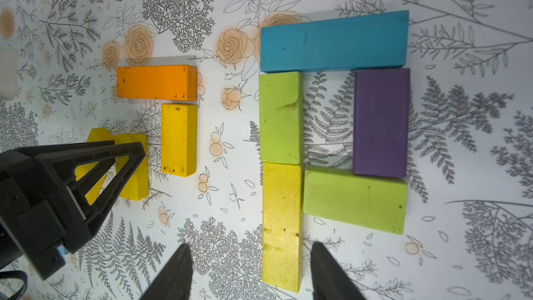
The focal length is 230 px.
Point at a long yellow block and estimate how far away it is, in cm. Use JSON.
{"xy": [282, 176], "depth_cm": 16.5}
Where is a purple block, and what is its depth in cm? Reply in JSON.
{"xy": [382, 91], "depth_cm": 13.6}
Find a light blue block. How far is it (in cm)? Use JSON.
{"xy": [357, 42], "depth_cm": 14.0}
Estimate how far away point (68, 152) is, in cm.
17.1
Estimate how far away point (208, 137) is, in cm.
20.6
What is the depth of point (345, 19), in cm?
14.1
